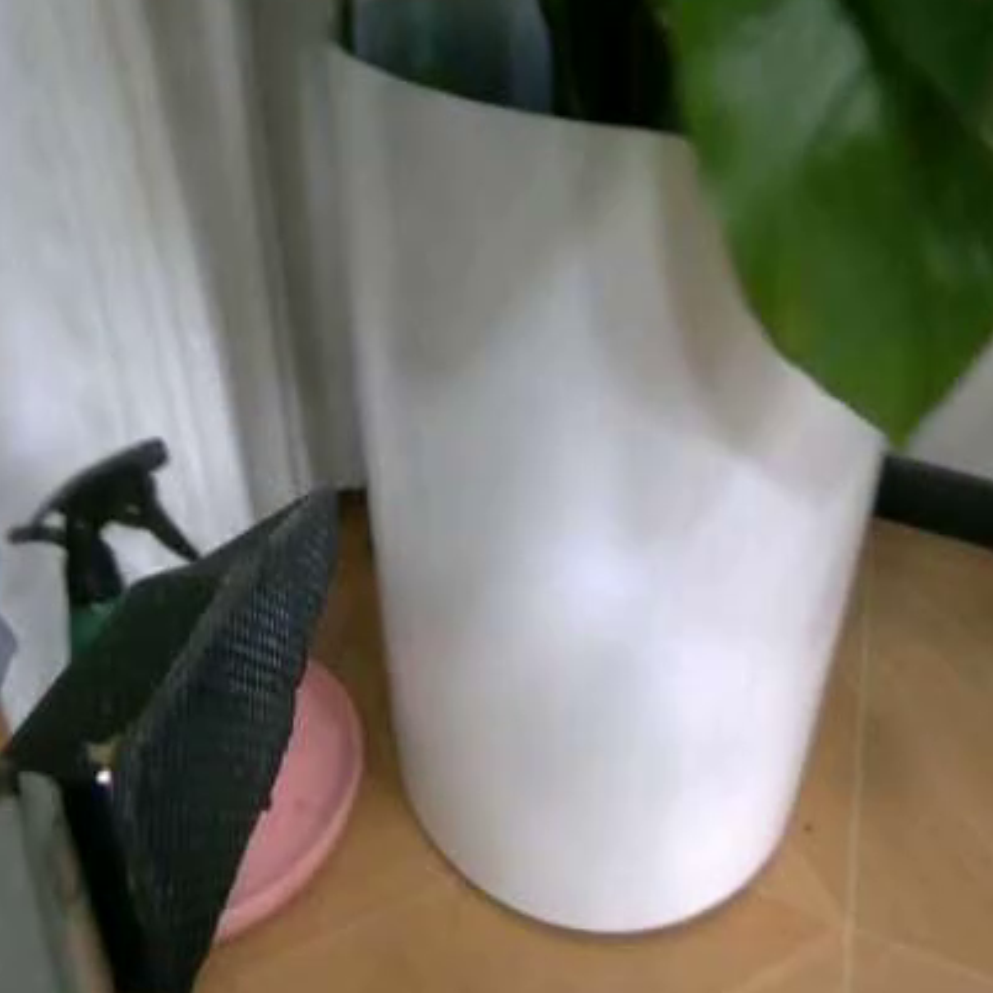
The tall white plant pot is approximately 31.7 cm in width.
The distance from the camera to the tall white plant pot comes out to 40.7 cm.
